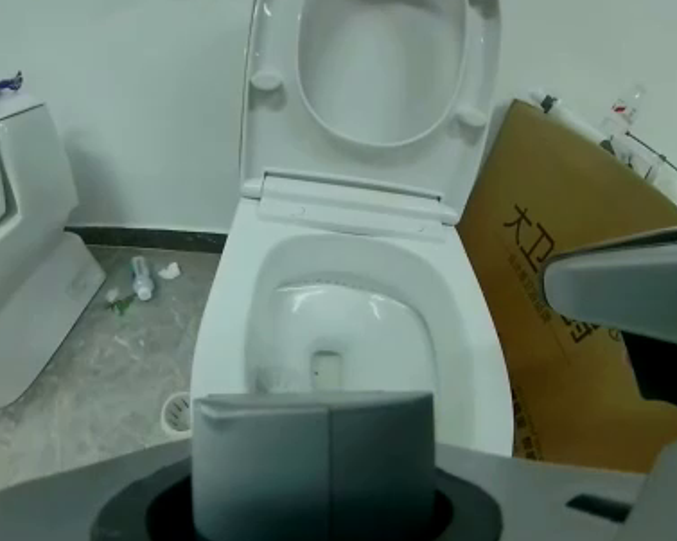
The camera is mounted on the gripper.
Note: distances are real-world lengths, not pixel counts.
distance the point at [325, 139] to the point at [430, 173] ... 17.9 centimetres.
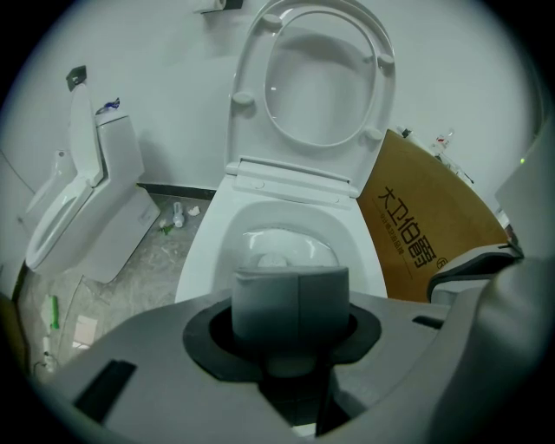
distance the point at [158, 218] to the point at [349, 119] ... 106.3 centimetres.
